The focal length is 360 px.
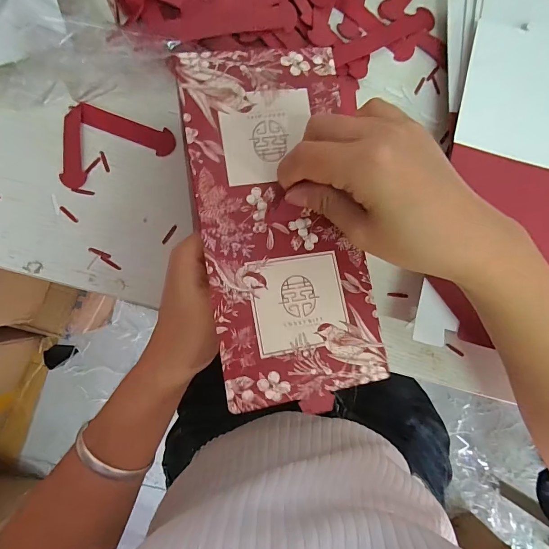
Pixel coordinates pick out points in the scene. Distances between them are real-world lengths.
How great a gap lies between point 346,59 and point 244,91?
124 millimetres

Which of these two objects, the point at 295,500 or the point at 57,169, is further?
the point at 57,169

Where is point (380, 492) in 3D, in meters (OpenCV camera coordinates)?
(0.085, 0.174, 0.285)

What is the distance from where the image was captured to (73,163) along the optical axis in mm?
274

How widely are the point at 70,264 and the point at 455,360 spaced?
31.5 cm

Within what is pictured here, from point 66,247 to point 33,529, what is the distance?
7.49 inches

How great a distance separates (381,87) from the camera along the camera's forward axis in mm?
301

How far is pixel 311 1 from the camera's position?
0.284 m

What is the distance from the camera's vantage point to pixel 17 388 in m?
0.914

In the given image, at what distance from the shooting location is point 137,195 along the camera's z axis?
0.920 ft

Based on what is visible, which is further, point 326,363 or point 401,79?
point 401,79

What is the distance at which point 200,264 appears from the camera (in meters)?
0.213

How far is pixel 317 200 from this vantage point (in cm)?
20.2

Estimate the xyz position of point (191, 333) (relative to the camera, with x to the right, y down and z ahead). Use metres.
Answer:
(-0.049, 0.035, 0.212)

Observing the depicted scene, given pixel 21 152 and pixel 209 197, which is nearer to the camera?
pixel 209 197

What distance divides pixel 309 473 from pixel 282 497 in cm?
3.6

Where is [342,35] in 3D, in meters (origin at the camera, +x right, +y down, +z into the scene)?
(0.056, -0.196, 0.293)

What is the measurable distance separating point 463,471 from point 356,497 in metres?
0.932

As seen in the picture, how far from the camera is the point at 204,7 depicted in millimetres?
272

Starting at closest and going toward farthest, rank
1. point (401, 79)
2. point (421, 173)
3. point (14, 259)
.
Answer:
1. point (421, 173)
2. point (14, 259)
3. point (401, 79)

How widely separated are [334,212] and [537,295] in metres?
0.110

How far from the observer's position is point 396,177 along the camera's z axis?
0.546 ft

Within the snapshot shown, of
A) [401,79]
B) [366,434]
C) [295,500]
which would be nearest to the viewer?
[295,500]
